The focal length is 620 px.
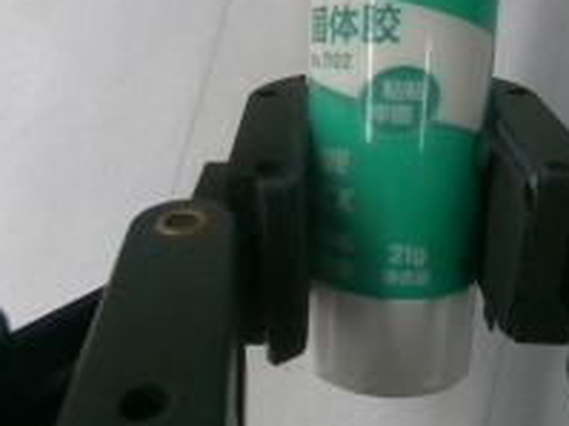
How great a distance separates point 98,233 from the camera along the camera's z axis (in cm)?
17.7

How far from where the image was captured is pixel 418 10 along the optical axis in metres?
0.063

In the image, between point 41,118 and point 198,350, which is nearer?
point 198,350

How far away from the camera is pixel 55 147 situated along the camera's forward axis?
193 mm

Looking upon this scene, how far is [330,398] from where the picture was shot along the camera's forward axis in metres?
0.135

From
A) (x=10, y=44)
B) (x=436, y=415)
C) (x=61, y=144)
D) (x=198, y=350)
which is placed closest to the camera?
(x=198, y=350)

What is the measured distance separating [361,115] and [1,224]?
0.161m

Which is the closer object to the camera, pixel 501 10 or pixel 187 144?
pixel 501 10

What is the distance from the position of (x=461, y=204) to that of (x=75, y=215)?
139mm

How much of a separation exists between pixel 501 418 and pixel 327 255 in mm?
67

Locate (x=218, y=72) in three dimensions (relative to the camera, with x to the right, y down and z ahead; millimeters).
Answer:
(-17, -38, 169)

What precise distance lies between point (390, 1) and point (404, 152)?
0.63 inches

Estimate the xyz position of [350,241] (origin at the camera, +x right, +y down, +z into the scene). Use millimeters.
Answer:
(8, 3, 70)

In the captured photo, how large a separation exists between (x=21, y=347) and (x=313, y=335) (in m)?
0.033

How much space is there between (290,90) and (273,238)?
0.086 feet

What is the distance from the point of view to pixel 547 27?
129 mm

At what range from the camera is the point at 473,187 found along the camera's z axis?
0.227 ft

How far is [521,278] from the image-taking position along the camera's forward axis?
6.1 cm

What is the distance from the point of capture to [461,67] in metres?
0.065

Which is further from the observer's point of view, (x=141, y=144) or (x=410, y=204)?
(x=141, y=144)

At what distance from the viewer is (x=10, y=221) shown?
195 mm

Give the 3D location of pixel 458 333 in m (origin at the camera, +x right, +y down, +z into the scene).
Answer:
(0.021, 0.014, 0.073)

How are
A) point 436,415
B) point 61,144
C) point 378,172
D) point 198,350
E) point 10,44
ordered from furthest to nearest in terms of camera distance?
point 10,44
point 61,144
point 436,415
point 378,172
point 198,350
